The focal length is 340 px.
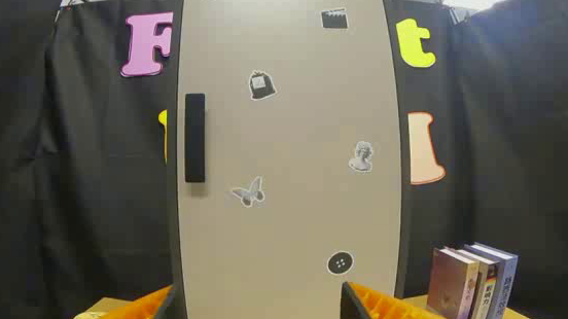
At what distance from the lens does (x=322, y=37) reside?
1.544ft

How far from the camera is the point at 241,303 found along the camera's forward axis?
430 millimetres

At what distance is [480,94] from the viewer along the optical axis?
3.837 ft

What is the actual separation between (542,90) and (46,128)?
1792 mm

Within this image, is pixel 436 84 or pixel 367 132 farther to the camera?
pixel 436 84

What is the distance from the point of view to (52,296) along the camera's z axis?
918 millimetres

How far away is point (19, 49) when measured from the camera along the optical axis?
0.94 meters

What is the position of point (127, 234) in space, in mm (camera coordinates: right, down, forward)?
(-536, 301, 1050)

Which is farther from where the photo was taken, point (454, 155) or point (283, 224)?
point (454, 155)

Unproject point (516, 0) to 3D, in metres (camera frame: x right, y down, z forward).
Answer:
(0.896, -0.673, 0.911)

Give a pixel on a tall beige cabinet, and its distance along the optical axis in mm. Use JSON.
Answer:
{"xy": [291, 144], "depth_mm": 456}

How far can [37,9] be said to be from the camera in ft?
3.35

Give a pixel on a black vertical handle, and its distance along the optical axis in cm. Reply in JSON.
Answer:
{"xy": [193, 137], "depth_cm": 43.7}

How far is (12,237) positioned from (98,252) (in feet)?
1.07

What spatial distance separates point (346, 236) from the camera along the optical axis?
0.45 m

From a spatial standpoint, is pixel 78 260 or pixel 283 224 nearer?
pixel 283 224

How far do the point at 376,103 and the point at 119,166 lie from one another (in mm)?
957

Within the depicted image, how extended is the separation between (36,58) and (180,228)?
1225 millimetres

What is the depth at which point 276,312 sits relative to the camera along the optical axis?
43.2 centimetres
